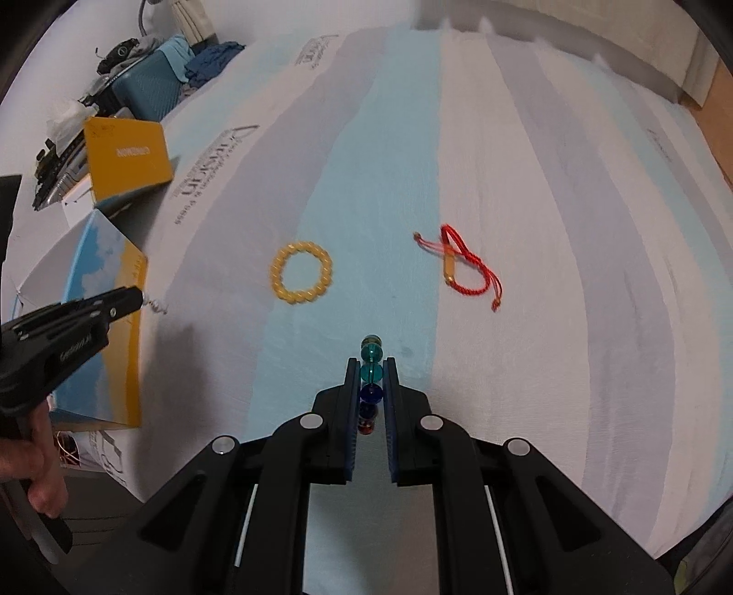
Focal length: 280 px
Does the gap between the lens and the surface at [532, 304] exceed 41cm?
[A] No
[B] Yes
[A] No
Is the surface at [484, 185] in excess of 20cm from the lens?
[A] Yes
[B] No
[A] Yes
Need depth of the surface at [552, 240] from the camera.
[A] 25.5cm
[B] 16.3cm
[A] 25.5cm
How far does the surface at [332, 233] lie from the point of view of this shot?
[A] 11.8cm
[B] 18.0cm
[C] 27.5cm
[D] 42.0cm
[C] 27.5cm
In the actual world, the surface at [380, 316] is how far from the surface at [552, 240]?
[A] 52.3cm
[B] 20.2cm
[C] 32.5cm
[B] 20.2cm
What is the distance between the camera and the surface at [380, 316]?
[A] 43.1cm
[B] 23.3cm
[C] 147.5cm
[D] 79.8cm
[B] 23.3cm
